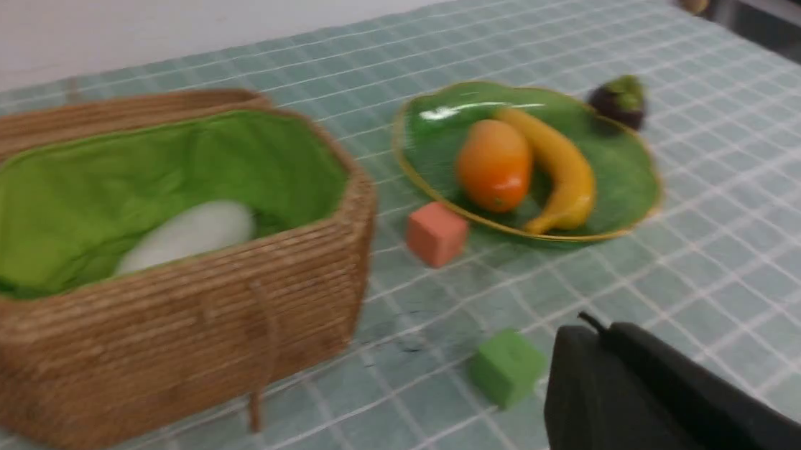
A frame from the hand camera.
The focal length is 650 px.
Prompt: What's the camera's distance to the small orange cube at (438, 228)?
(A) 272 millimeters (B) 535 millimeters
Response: B

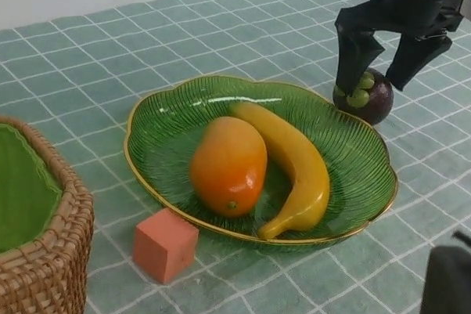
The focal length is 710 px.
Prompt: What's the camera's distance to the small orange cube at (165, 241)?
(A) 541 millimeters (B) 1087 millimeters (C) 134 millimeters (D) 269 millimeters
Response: A

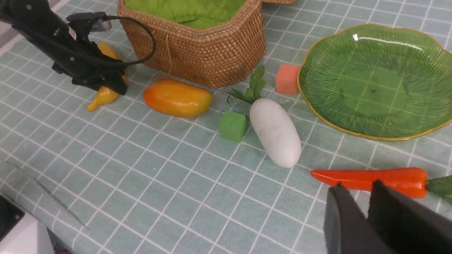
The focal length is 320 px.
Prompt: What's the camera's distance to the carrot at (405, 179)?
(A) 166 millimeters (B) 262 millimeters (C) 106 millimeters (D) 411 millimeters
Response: D

